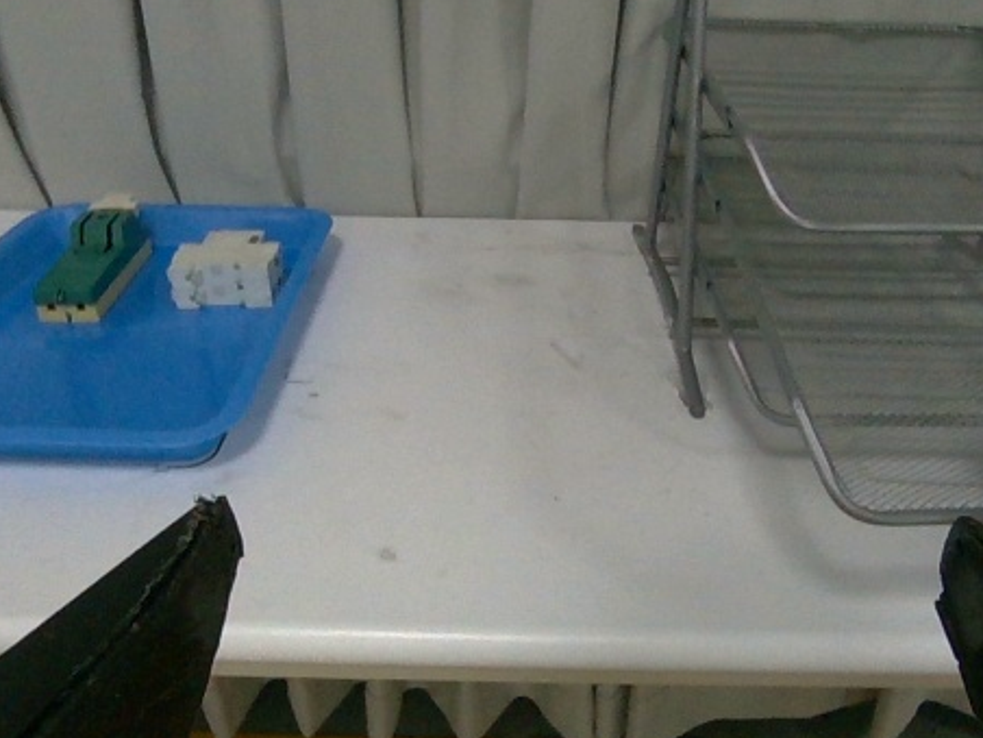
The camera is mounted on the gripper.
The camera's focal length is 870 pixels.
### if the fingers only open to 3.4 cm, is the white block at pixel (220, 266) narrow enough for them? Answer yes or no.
no

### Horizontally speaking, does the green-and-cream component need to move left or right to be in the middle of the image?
right

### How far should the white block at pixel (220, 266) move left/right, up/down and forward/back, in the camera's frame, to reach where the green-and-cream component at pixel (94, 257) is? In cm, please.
10.6 cm to the left, 0.8 cm up, 2.3 cm forward

